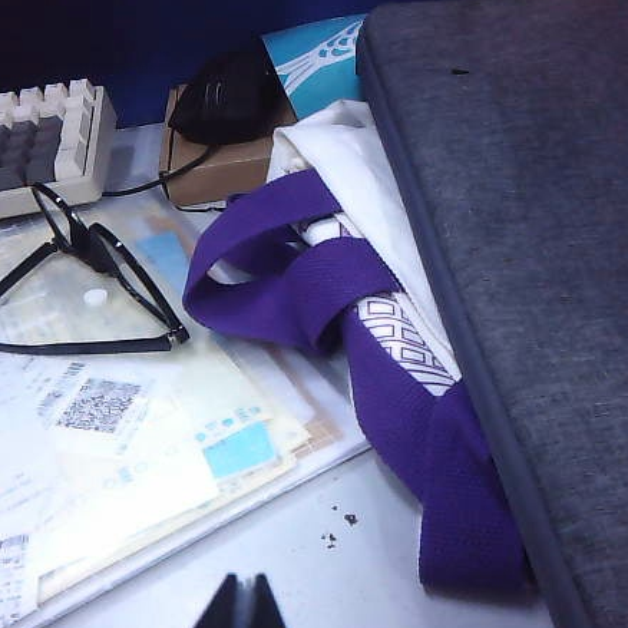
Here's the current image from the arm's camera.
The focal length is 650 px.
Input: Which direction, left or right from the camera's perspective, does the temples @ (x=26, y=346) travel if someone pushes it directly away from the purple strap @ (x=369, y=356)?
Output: left
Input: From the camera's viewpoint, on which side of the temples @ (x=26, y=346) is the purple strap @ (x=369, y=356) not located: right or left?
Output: left
